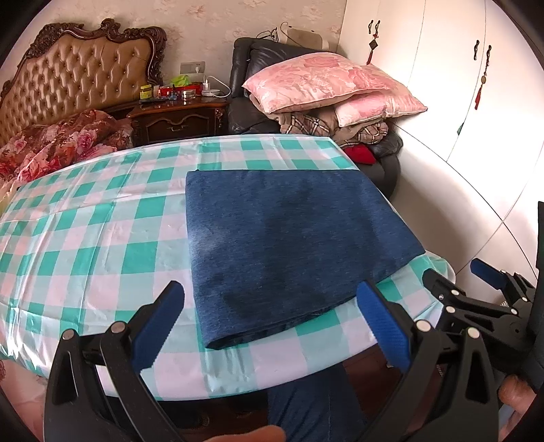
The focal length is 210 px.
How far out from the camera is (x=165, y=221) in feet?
1.04

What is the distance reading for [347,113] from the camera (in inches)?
30.53

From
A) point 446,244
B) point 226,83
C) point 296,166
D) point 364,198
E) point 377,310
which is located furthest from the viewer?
point 226,83

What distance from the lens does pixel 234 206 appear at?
302 millimetres

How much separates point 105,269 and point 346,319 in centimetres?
34.4

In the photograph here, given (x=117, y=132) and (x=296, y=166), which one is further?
(x=117, y=132)

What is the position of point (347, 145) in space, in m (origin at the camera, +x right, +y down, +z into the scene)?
(0.341, -0.352, 0.848)

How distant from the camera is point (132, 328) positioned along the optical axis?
0.07 meters

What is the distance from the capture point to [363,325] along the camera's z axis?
0.751ft

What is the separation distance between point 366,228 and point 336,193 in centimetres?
8.0

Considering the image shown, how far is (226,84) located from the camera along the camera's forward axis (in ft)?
3.76

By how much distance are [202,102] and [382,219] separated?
1095mm

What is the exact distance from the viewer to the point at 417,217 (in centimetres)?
92.1

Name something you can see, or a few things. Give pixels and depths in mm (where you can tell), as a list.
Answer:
- dark nightstand (177, 119): 961 mm
- table (85, 245)
- pants (289, 245): 264 mm
- tufted headboard (78, 85)

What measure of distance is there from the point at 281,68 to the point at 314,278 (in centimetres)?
93.6

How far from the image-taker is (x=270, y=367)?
19.0 centimetres

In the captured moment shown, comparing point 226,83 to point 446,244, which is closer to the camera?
point 446,244

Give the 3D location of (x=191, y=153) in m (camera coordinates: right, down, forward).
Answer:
(-0.200, -0.179, 0.484)
